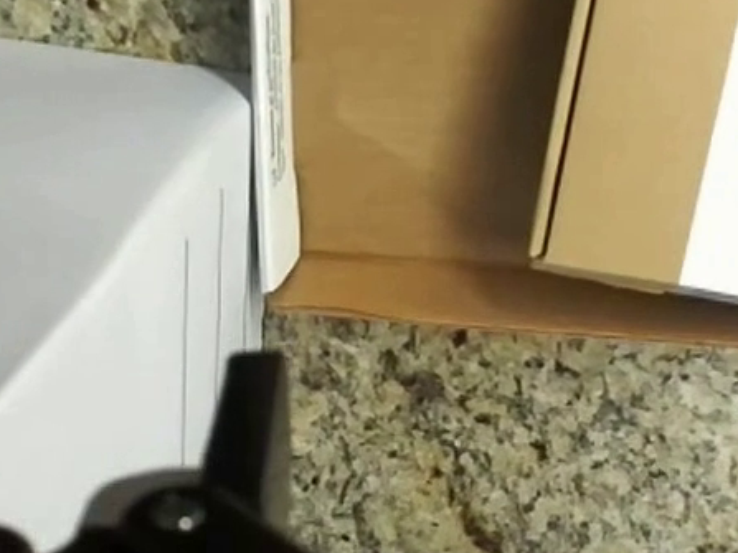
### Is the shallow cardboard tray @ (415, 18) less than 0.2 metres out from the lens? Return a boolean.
False

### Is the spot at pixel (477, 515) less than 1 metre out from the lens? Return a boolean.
True

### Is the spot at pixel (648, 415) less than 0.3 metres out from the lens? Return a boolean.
False

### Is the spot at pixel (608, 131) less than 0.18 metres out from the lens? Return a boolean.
False

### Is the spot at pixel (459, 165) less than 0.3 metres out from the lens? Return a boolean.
False

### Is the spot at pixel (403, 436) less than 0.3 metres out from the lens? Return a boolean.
False

